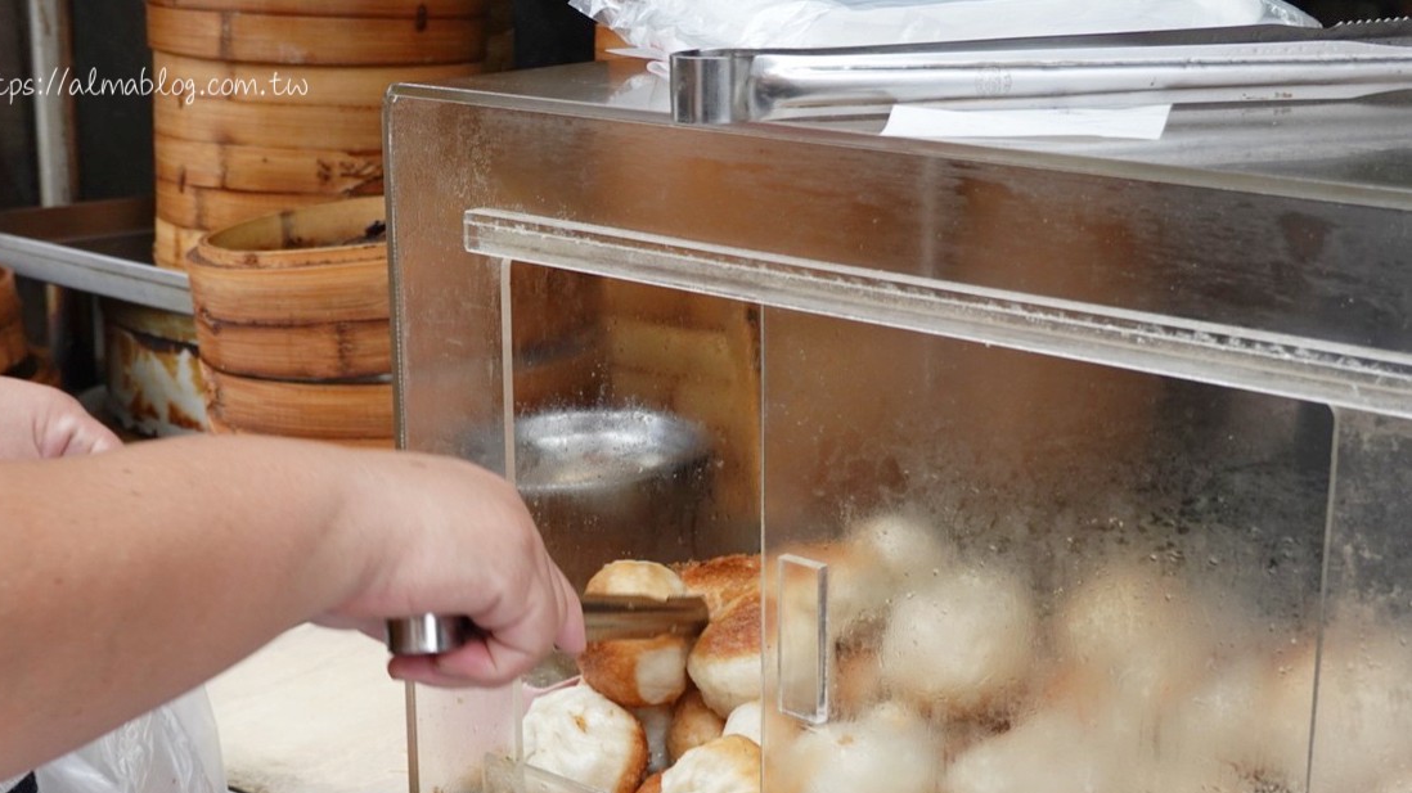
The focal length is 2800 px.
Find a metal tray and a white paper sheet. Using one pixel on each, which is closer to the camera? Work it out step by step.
Metal tray: at (75, 249), depth ≈ 244.7 cm
White paper sheet: at (1028, 122), depth ≈ 128.2 cm
Comparison: 128.2 < 244.7
Closer to the camera: white paper sheet
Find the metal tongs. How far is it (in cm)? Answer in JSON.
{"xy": [593, 616], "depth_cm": 142.7}
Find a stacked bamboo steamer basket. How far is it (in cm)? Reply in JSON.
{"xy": [297, 323], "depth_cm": 195.9}
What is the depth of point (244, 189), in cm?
224.5
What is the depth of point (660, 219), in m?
1.386
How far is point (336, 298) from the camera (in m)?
1.957
